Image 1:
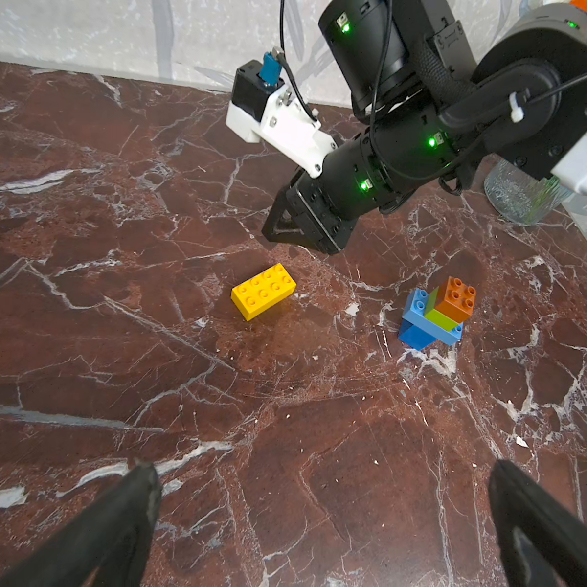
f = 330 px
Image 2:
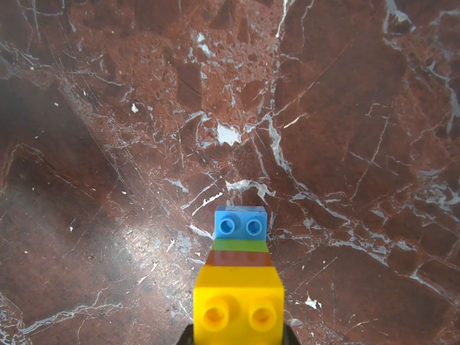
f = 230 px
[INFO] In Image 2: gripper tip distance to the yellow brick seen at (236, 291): 2.7 cm
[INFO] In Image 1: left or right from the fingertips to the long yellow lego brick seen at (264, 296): Left
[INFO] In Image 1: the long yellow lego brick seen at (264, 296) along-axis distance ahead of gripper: 24.8 cm
